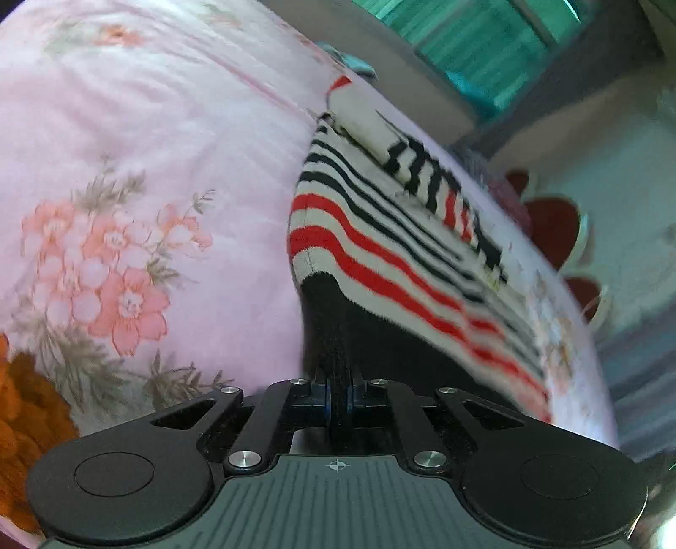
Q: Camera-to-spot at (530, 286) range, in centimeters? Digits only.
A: 62.6
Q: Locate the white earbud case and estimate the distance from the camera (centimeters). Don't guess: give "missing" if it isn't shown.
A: missing
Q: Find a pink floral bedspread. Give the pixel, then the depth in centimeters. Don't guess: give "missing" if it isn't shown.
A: (140, 140), 12.7 centimetres
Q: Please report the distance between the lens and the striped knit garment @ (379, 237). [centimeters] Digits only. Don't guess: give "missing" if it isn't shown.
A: 23.2
